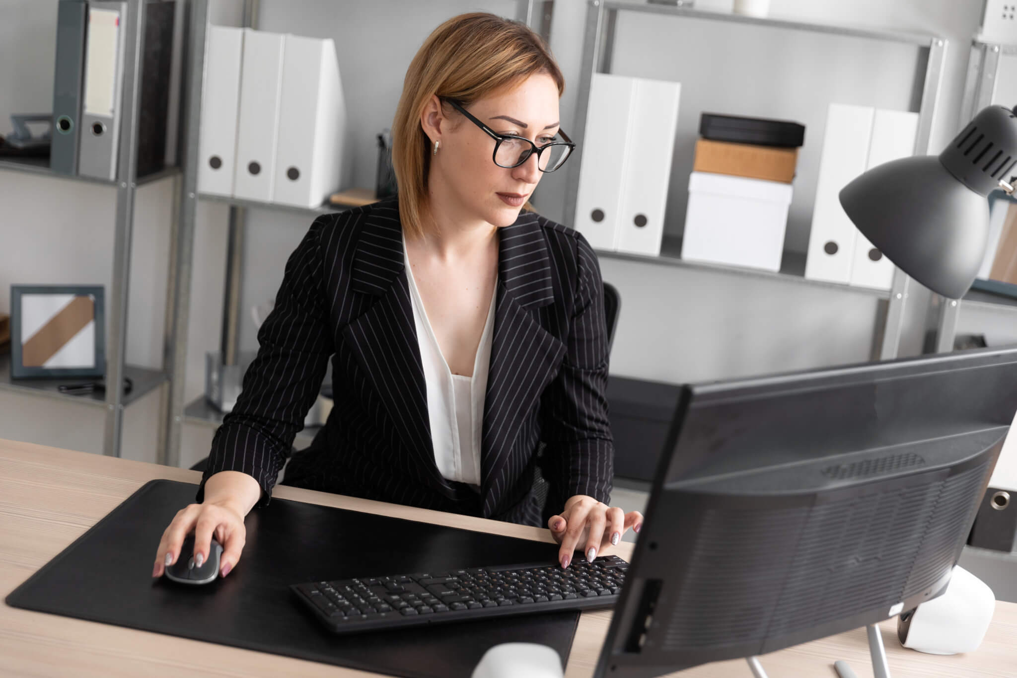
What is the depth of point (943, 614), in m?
1.073
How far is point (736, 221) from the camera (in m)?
2.131
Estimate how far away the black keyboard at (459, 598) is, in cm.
103.9
